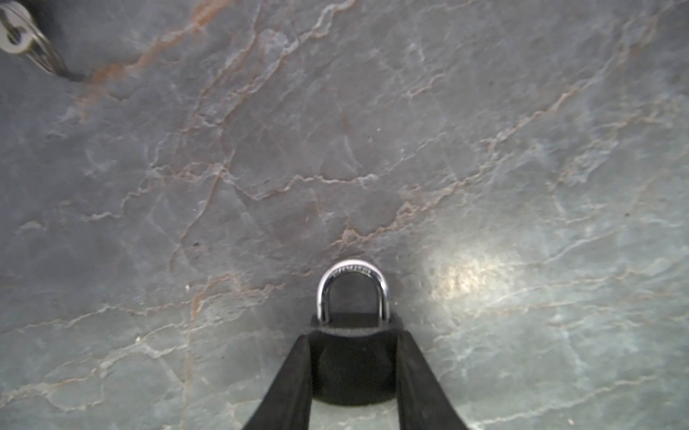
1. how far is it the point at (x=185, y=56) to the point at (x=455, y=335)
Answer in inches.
5.6
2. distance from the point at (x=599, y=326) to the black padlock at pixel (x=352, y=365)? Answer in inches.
3.7
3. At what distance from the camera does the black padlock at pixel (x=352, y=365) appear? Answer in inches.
3.3
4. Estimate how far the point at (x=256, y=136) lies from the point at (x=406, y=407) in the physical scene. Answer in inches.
4.0
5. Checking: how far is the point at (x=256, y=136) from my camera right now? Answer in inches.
3.5
